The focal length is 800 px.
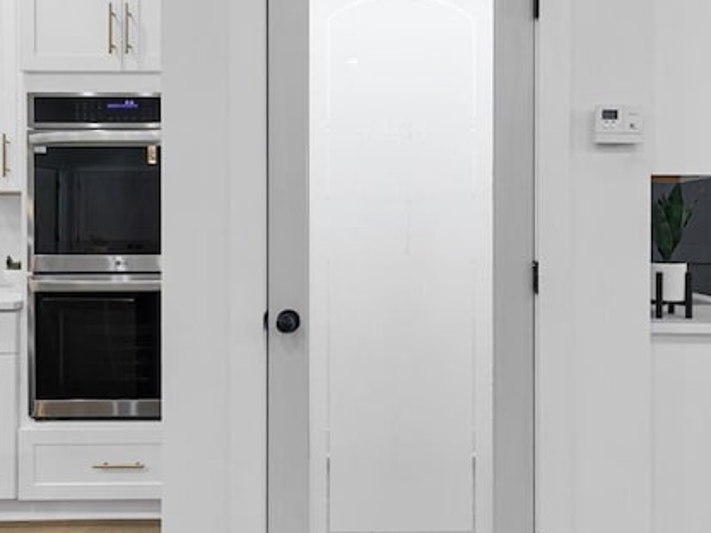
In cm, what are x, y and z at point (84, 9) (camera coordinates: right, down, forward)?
(-112, -107, 334)

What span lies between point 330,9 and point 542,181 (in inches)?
31.8

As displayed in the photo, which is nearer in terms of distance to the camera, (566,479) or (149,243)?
(566,479)

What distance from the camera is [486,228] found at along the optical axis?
93.3 inches

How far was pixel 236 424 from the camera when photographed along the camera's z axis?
2.38m

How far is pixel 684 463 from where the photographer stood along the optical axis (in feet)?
7.75

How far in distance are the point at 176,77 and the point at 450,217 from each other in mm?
902

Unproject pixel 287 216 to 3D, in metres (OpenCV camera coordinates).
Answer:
(-0.20, -0.15, 2.37)

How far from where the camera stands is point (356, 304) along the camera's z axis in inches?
94.3

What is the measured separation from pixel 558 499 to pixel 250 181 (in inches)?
51.5

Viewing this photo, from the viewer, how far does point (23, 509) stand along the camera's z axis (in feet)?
11.4

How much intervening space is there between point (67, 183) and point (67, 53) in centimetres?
54

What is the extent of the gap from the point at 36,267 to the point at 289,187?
1530mm

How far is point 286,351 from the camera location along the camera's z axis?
2.39 metres

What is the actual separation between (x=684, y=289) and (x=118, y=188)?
2.24 metres

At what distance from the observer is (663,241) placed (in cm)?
269

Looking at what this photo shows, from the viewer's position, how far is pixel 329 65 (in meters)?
2.34

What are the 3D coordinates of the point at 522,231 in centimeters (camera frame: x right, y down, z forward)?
(50, -11, 236)

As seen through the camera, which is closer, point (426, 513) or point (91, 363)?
point (426, 513)

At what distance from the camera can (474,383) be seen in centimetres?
240

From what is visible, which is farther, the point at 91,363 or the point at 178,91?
the point at 91,363
